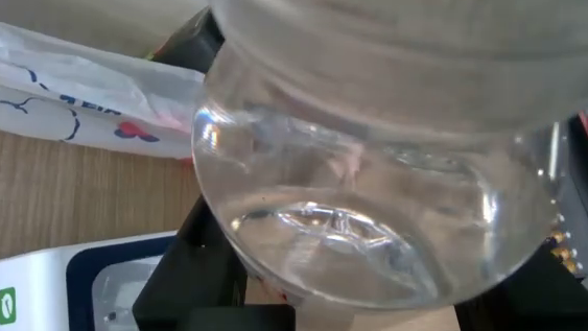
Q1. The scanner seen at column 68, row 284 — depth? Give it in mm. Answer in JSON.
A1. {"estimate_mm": 183}

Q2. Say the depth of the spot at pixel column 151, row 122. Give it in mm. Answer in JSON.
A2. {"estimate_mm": 238}

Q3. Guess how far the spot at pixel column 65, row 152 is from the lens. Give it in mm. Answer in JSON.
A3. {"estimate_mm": 251}

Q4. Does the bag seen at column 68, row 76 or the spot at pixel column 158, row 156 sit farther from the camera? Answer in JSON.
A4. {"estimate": "spot at pixel column 158, row 156"}

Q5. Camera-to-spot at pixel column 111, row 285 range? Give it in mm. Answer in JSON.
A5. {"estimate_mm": 198}

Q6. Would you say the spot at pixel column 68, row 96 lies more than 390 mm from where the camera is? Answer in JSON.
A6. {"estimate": false}

